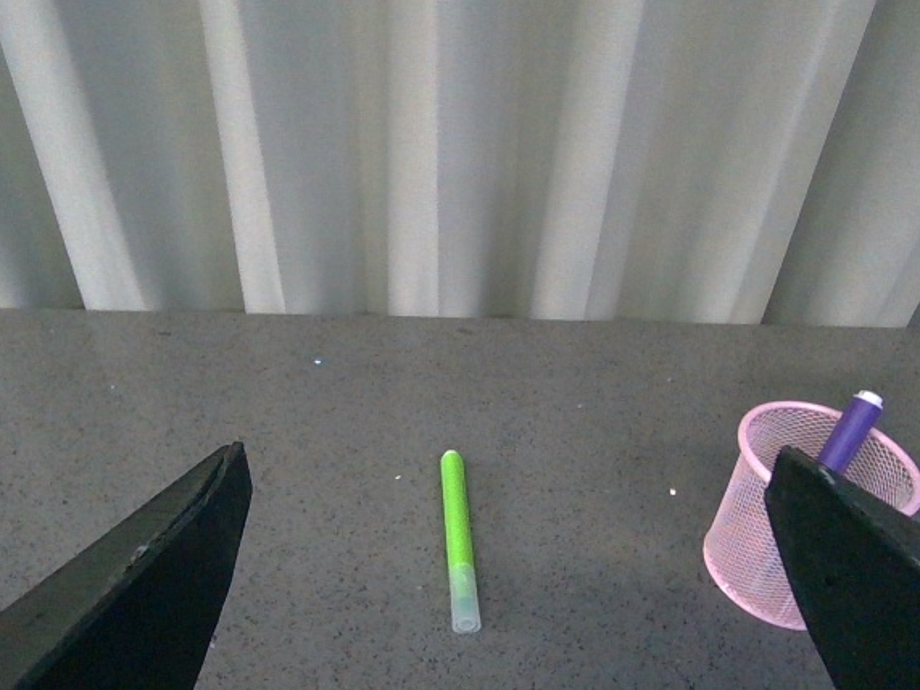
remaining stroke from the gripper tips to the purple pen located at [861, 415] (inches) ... 8.2
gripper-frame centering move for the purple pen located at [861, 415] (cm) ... 22.4 right, 14.7 down
